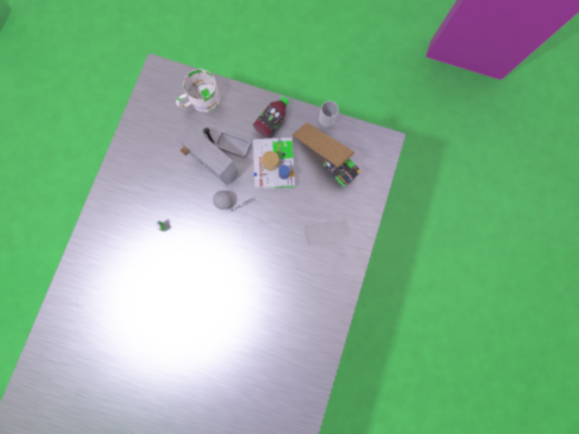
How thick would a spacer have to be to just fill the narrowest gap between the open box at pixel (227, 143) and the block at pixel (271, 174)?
9 millimetres

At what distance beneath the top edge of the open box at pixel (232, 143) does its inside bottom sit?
16 millimetres

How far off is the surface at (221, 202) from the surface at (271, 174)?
172 millimetres

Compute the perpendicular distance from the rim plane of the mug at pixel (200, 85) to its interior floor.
83 millimetres

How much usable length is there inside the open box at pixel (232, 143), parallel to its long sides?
91 millimetres

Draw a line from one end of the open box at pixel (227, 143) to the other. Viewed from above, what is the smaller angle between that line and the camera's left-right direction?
20 degrees

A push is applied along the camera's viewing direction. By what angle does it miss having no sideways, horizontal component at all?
9 degrees

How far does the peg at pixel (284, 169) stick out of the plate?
48 millimetres

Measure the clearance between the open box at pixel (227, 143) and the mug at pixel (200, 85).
83 millimetres

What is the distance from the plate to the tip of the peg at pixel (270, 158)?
43 millimetres

